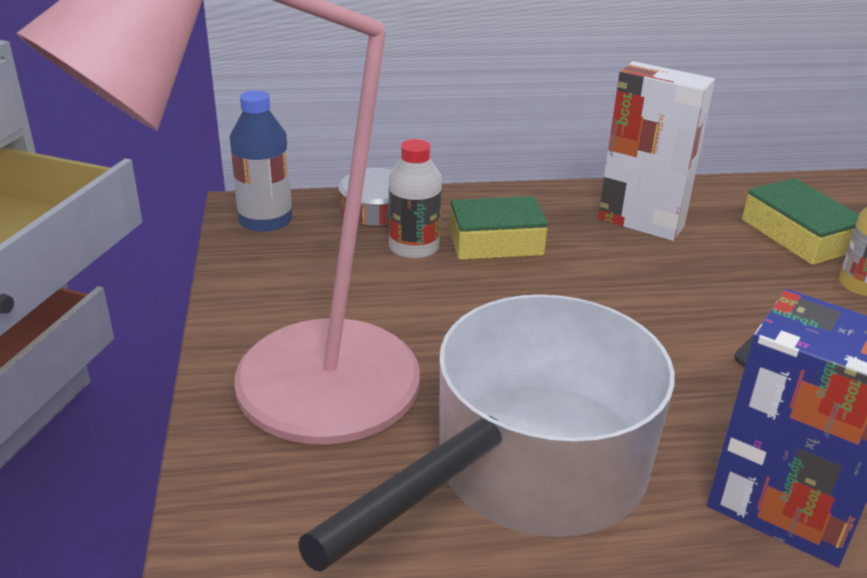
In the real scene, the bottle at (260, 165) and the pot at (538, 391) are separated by 0.388 meters, point to point.
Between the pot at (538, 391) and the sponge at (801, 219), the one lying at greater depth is the sponge.
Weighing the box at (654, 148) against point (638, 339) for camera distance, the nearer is point (638, 339).
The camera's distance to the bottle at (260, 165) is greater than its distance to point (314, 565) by 0.460 meters.
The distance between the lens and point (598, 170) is 1.431 meters.
